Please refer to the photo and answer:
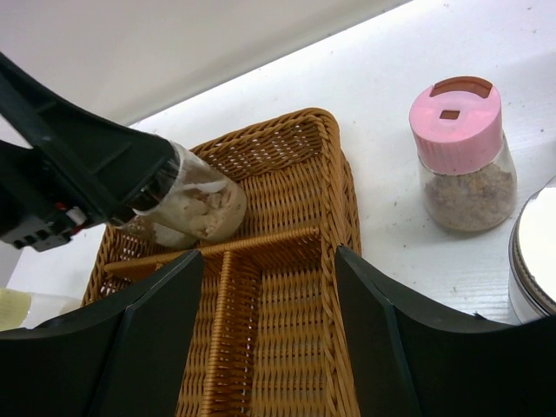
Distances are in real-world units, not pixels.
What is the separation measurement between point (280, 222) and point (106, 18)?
41.3 cm

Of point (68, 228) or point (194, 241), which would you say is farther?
point (194, 241)

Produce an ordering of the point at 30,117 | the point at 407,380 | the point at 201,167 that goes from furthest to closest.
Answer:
the point at 201,167, the point at 30,117, the point at 407,380

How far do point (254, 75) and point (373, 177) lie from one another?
0.277 meters

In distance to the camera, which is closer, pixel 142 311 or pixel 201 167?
pixel 142 311

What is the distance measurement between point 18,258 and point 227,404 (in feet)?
2.150

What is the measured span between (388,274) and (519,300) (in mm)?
142

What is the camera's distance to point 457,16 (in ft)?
1.164

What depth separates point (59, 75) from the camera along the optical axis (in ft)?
1.957

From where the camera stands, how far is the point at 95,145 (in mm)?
199

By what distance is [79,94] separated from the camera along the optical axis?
0.635 metres

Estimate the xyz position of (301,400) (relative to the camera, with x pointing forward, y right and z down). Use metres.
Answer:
(0.254, 0.016, 0.141)

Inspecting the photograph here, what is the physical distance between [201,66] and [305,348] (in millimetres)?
470

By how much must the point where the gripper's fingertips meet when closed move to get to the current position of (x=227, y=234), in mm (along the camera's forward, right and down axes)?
(181, -45, 3)

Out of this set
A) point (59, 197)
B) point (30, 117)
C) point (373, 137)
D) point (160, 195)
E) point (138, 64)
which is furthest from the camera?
point (138, 64)

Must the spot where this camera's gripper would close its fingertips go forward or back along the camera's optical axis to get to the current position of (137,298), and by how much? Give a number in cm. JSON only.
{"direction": "back", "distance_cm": 5.9}

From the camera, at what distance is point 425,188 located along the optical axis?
24.5 centimetres

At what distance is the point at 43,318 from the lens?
1.297 ft

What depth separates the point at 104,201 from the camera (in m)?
0.181

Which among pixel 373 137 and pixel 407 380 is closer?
pixel 407 380

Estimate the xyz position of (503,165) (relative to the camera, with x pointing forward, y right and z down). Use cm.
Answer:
(20.6, 13.7, -2.8)

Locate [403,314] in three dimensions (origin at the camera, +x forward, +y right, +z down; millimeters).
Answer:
(75, 27, 23)

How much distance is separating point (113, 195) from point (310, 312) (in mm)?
177

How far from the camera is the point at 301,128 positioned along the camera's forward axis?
323 millimetres

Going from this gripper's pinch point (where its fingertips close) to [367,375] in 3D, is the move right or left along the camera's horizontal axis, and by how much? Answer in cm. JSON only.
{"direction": "right", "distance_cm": 3.0}

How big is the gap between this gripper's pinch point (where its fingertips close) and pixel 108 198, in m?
0.097

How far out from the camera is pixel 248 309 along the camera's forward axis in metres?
0.294
